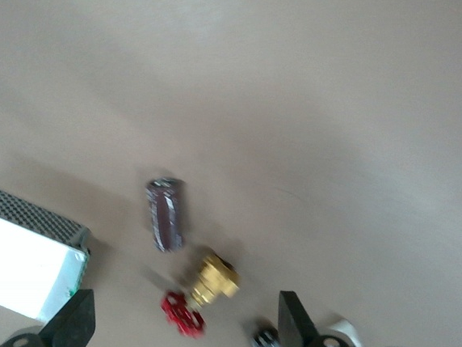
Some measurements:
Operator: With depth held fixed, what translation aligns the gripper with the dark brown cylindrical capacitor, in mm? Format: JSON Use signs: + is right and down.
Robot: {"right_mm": -26, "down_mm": -52}
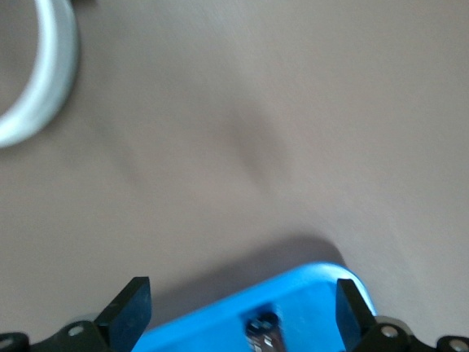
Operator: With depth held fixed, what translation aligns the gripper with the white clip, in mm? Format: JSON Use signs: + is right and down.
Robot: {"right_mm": -138, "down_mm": -110}
